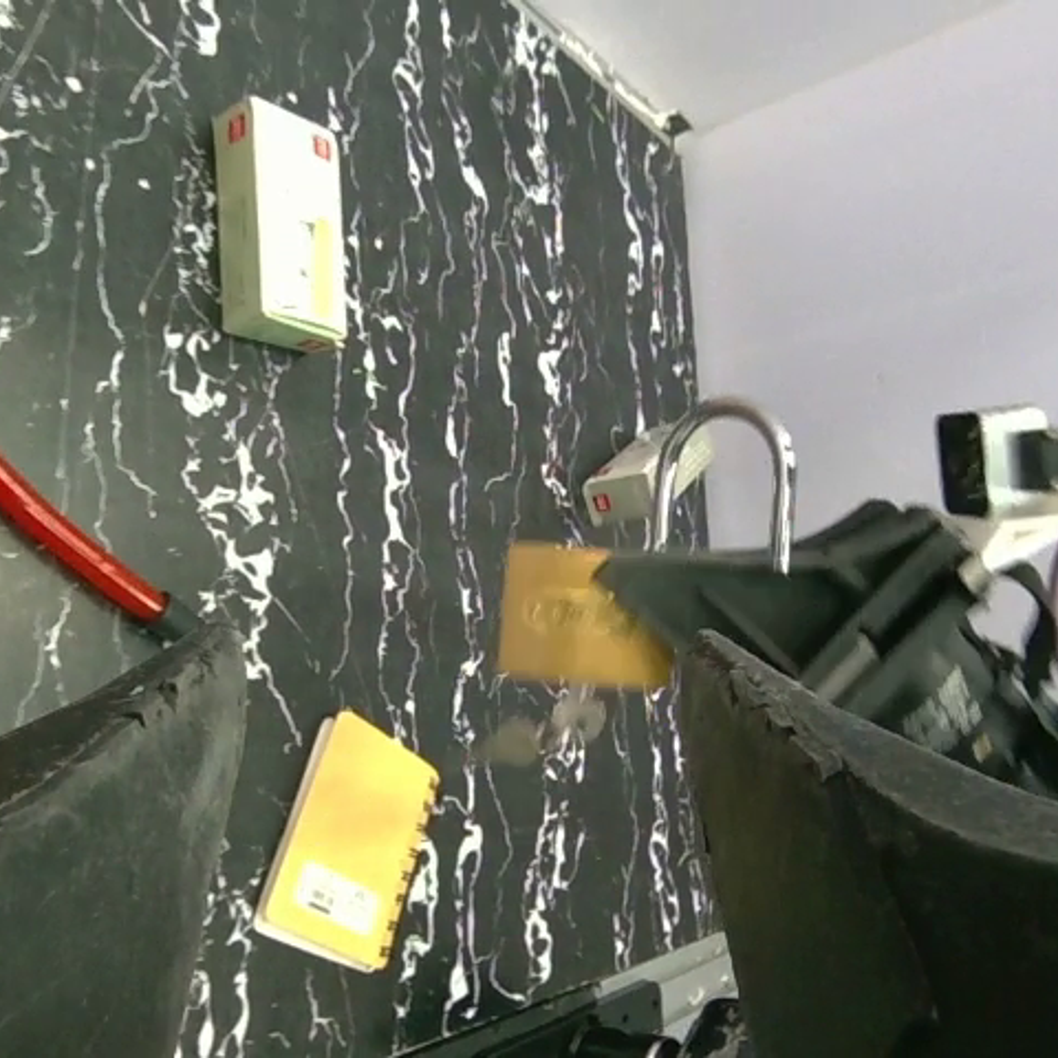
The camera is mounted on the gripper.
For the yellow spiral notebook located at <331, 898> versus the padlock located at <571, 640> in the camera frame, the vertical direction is down.
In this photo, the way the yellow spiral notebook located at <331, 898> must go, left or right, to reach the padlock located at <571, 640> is right.
